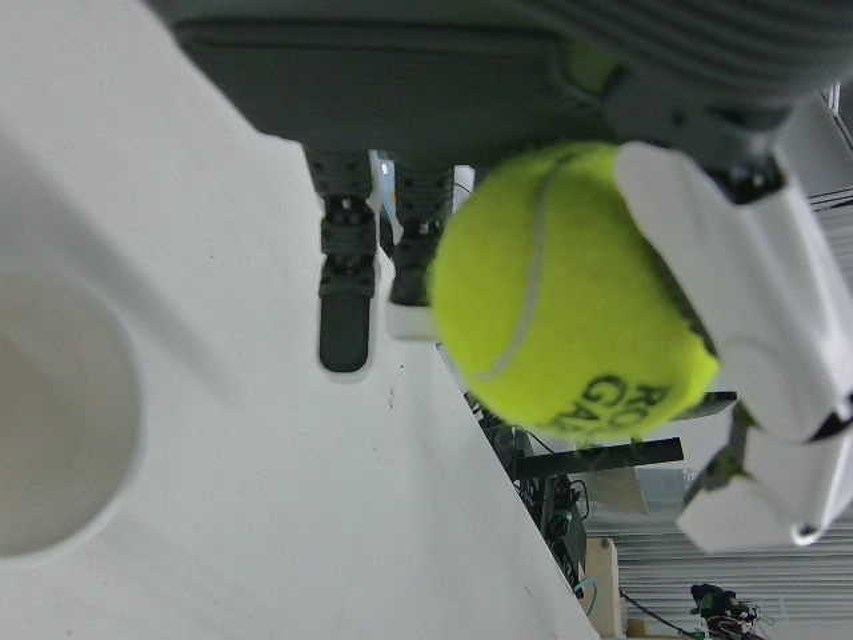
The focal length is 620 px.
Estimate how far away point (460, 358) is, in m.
0.126
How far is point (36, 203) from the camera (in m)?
0.301
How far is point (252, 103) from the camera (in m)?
0.093
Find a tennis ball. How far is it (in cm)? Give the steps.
Location: (561, 326)
Edge pixels: (493, 172), (619, 436)
Size in the image = √((619 − 493)² + (436 − 172)²) = 293 px
True size ≈ 5.6 cm
Depth = focal length × true size / size in the image = 620 × 5.6 / 293 = 11.8 cm
